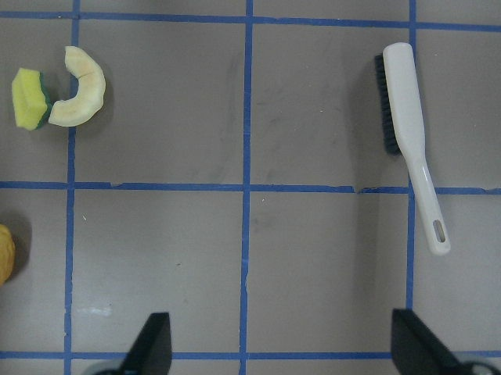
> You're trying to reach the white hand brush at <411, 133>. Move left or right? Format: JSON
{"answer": "right"}
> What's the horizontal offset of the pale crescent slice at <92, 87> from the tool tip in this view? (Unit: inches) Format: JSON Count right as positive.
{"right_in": -8.9}
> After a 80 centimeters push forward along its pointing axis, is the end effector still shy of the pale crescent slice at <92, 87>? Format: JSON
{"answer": false}
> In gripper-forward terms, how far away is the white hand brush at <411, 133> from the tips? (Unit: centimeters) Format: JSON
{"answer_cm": 31.3}
